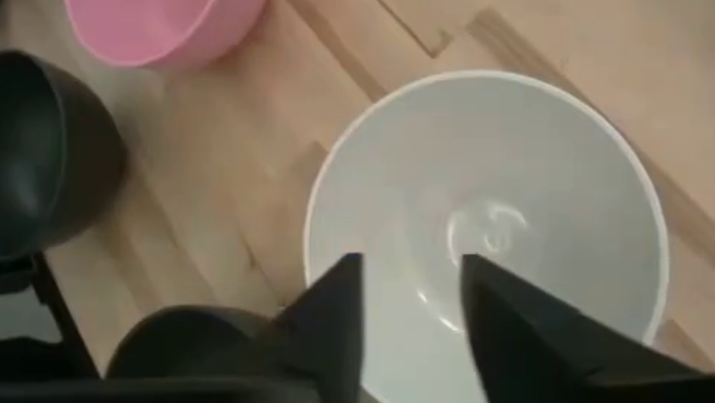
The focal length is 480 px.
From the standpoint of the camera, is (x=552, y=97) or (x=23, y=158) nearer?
(x=552, y=97)

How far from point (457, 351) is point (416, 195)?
8.5 cm

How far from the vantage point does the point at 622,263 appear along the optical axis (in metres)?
0.195

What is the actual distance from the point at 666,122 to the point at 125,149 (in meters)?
0.376

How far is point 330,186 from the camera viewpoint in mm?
229

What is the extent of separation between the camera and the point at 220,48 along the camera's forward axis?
296mm

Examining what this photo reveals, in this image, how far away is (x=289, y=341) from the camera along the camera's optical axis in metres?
0.066

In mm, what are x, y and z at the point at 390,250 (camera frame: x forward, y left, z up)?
(262, -18, -26)

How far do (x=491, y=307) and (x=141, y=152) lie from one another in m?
0.361

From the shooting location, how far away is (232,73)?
0.347 meters

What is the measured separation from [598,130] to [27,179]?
0.430m

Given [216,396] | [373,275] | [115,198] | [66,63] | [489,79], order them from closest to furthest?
[216,396]
[489,79]
[373,275]
[115,198]
[66,63]

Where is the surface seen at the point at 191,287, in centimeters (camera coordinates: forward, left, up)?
(35.9, 12.1, -6.3)

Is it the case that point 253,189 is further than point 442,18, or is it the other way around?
point 253,189

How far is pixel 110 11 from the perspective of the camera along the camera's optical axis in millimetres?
333

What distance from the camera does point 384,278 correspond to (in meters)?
0.260

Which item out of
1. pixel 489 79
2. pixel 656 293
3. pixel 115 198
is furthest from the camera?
pixel 115 198

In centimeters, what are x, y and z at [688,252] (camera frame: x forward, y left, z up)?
(21.9, -15.6, -2.4)

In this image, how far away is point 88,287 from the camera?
0.411m

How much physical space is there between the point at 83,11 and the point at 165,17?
2.01 inches

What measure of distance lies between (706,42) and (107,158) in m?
0.375

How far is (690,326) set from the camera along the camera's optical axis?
0.715 feet

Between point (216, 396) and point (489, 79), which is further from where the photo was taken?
point (489, 79)
